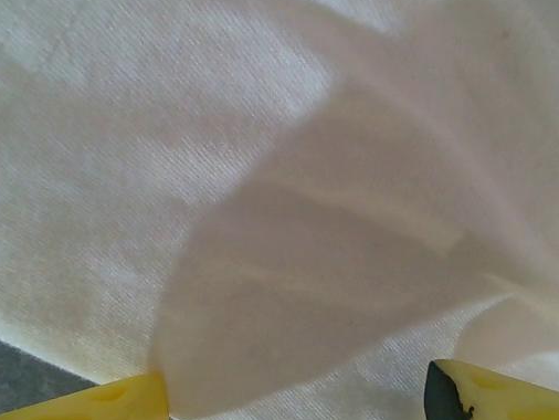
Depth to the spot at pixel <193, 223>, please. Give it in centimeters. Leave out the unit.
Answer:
8.7
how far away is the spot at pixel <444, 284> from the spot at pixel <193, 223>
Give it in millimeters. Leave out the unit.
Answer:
55
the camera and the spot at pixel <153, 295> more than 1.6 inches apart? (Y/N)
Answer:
Y.
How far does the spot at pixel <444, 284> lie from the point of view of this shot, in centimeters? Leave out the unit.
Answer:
9.3
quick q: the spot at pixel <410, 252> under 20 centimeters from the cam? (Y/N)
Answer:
Y.
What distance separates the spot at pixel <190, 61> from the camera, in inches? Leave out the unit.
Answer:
3.1
